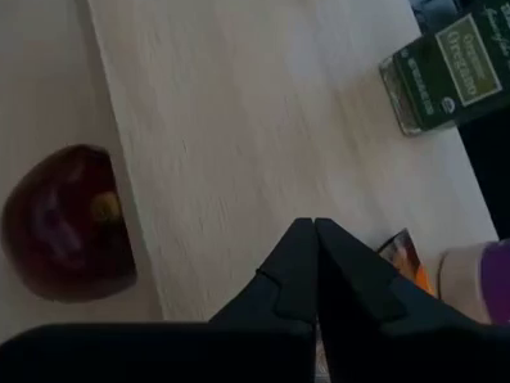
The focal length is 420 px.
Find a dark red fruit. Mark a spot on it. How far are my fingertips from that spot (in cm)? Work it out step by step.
Where the fingertips would meet: at (315, 233), depth: about 10.9 cm
Dark red fruit: at (68, 224), depth: about 16.4 cm
Ahead = object depth - fingertip depth = 16.4 - 10.9 = 5.5 cm
Right of the fingertips: about -9.2 cm
Down from the fingertips: about 0.6 cm
Distance = sqrt(ahead^2 + right^2 + down^2) = sqrt(5.5^2 + (-9.2)^2 + 0.6^2) = 10.7 cm
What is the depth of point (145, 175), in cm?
11.1
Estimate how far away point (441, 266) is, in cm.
17.6
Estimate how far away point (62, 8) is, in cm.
27.1
